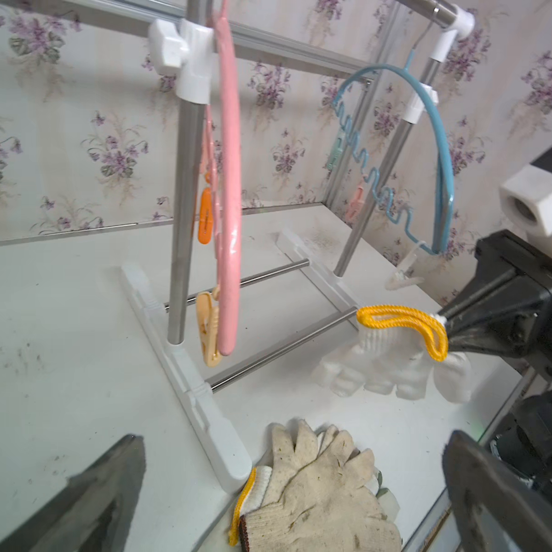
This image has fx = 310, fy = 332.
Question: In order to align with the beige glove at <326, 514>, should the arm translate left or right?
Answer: The beige glove at <326, 514>? right.

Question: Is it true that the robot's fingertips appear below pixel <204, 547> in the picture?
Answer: No.

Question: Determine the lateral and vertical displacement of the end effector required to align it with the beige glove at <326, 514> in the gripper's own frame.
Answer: Shift 0.038 m to the right and 0.323 m down.

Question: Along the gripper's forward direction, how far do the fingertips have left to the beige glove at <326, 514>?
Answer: 0.146 m more.

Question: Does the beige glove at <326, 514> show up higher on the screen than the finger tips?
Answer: No.

